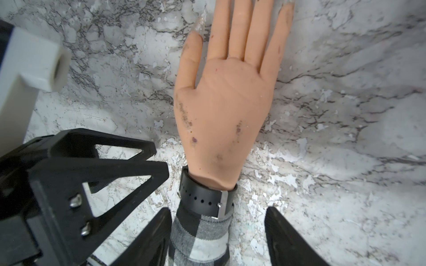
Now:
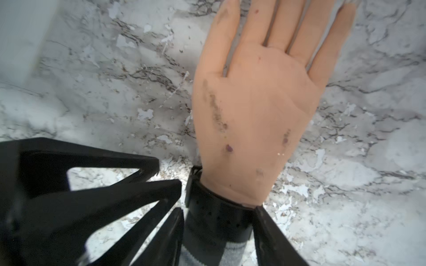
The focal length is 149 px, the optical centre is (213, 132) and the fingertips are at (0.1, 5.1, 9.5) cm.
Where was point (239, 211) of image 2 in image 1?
[208, 190]
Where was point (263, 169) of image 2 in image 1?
[222, 155]
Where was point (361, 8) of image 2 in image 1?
[316, 1]
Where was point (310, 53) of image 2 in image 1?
[260, 55]
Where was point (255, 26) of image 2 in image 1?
[212, 47]
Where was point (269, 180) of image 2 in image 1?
[229, 164]
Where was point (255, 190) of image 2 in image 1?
[218, 173]
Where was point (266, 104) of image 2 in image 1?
[220, 104]
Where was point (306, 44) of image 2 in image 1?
[254, 49]
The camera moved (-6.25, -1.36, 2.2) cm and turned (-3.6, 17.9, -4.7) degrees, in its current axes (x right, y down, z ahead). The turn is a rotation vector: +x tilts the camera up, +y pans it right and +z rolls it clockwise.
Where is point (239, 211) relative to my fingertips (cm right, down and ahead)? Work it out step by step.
In image 1: (208, 190)
Lens distortion: small
Corrected for the turn = (208, 190) rotated by (3.6, -17.9, 4.7) degrees = (155, 180)
Disparity in x = 155 - 239 = -84 px
Pixels from centre = 155 - 213 = -58 px
Depth = (focal length × move right - pixels from centre × move ahead) / disparity = (149 × (-6.25) - (-58) × 2.2) / (-84) = (-931.25 - (-127.6)) / (-84) = -803.65 / (-84) = 9.6 cm
Right of the camera ≈ 1.6 cm
Down from the camera ≈ 4.7 cm
From the fingertips = (right, down, depth) - fingertips = (1.6, 4.7, 9.6) - (0.1, 5.1, 9.5) = (1.5, -0.4, 0.1) cm
Is that point where the fingertips would close? yes
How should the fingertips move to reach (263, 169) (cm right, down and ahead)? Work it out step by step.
In image 1: (222, 155)
Lens distortion: small
Corrected for the turn = (222, 155) rotated by (3.6, -17.9, 4.7) degrees = (173, 145)
Disparity in x = 173 - 263 = -90 px
Pixels from centre = 173 - 213 = -40 px
Depth = (focal length × move right - pixels from centre × move ahead) / disparity = (149 × (-6.25) - (-40) × 2.2) / (-90) = (-931.25 - (-88)) / (-90) = -843.25 / (-90) = 9.4 cm
Right of the camera = (x - centre x) × depth / focal length = (263 - 213) × 9.4 / 149 = 3.2 cm
Down from the camera = (y - centre y) × depth / focal length = (169 - 132) × 9.4 / 149 = 2.3 cm
From the fingertips = (right, down, depth) - fingertips = (3.2, 2.3, 9.4) - (0.1, 5.1, 9.5) = (3.1, -2.8, -0.1) cm
Is that point where the fingertips would close? no
